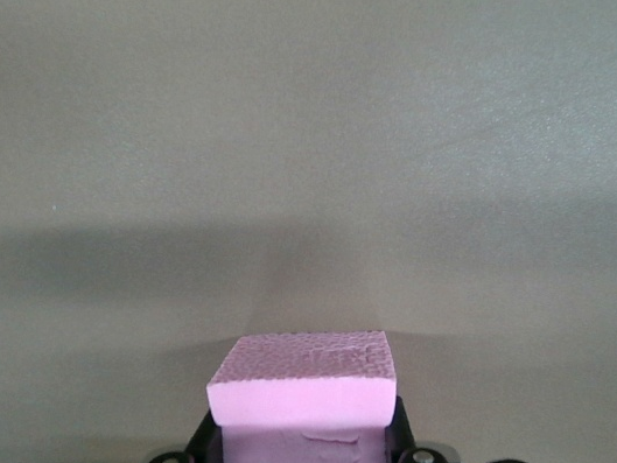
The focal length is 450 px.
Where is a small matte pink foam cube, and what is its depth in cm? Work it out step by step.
Pixel: (317, 380)
Edge pixels: (208, 383), (395, 378)
Apparent span = √((395 - 208)² + (383 - 378)²) = 187 px
Real span ≈ 5.5 cm
Distance from the camera = focal length · real span / apparent span = 450 · 5.5 / 187 = 13.2 cm
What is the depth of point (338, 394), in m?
0.132
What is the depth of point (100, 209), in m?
0.185
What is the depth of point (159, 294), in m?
0.189
